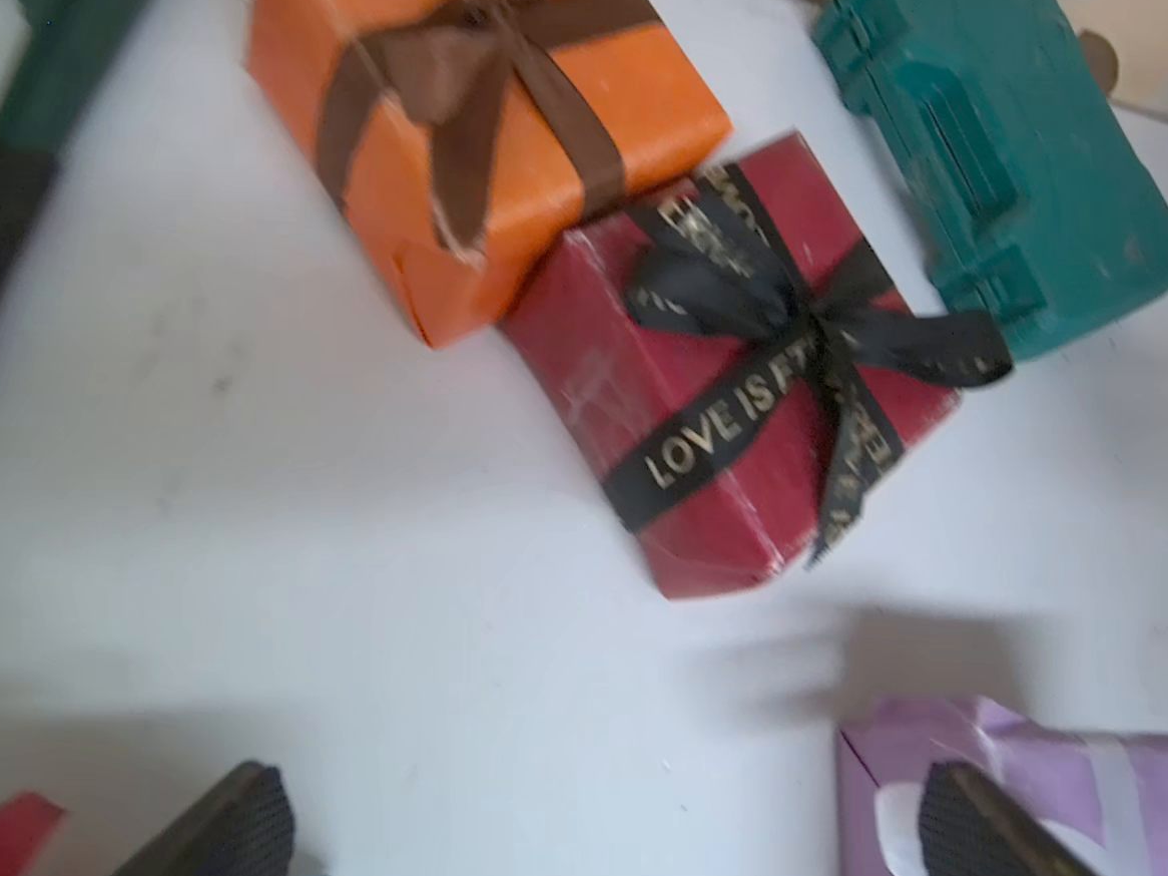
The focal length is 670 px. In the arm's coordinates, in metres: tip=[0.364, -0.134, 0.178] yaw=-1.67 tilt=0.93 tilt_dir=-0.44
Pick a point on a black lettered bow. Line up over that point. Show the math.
Black lettered bow: at (802, 317)
Spot straight below the gripper: (414, 748)
Gap right in the image: about 0.109 m
Gap up in the image: about 0.136 m
Image right, in the arm's axes = (cos(yaw), sin(yaw)) = (cos(-1.67), sin(-1.67)) = (-0.099, -0.995)
Image up, in the arm's axes = (-sin(yaw), cos(yaw)) = (0.995, -0.099)
Move = gap right * image right + gap up * image up = 0.109 * (-0.099, -0.995) + 0.136 * (0.995, -0.099) = (0.125, -0.122) m
Target = tip + move = (0.364, -0.134) + (0.125, -0.122) = (0.489, -0.256) m
Distance to move = sqrt(0.125^2 + (-0.122)^2) = 0.175 m
Lined up to begin with (within 0.02 m)? 0.175 >= 0.02, so no
